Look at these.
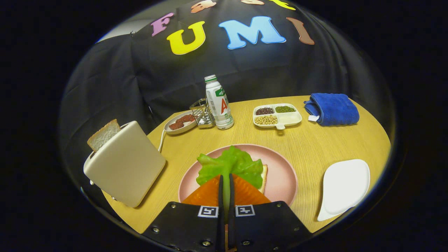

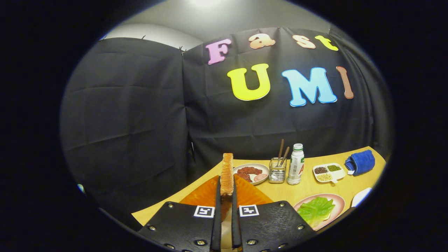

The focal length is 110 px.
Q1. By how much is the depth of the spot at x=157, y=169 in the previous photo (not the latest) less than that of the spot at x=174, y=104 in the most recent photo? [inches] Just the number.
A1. 25.9

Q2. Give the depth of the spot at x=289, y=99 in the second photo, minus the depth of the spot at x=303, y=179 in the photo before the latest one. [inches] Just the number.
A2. 20.7

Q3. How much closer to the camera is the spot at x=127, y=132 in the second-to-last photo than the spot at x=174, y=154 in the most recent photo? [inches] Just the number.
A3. 26.5

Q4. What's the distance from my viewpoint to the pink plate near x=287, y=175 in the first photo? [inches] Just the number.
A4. 6.3

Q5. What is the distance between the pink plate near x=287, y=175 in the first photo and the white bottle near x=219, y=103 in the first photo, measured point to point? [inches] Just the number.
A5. 11.5

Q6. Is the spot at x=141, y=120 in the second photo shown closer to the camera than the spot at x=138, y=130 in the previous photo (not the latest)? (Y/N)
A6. N.

